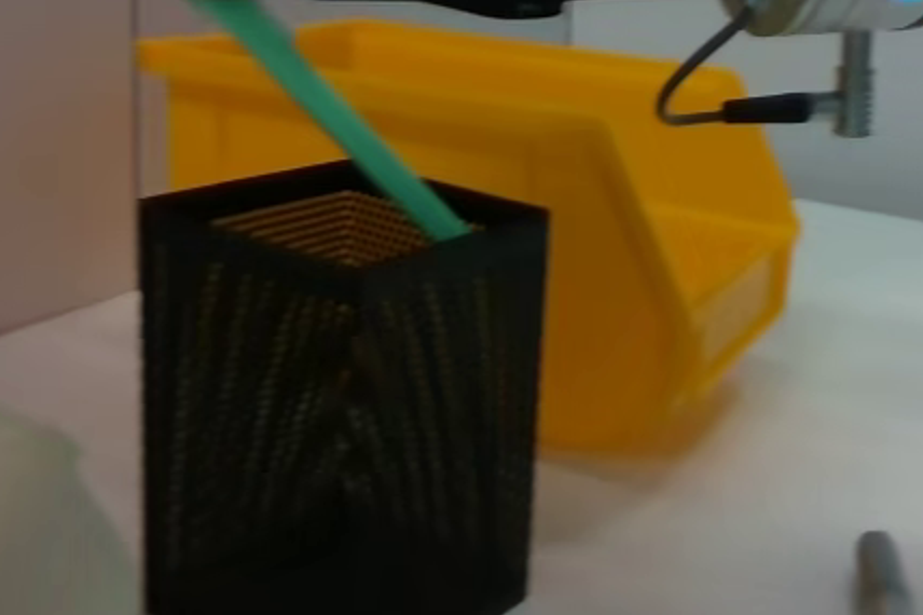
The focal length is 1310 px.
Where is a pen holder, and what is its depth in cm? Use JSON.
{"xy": [341, 365], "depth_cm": 28.5}
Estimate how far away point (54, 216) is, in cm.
53.2
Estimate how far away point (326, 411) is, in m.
0.291
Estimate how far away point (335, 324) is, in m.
0.282
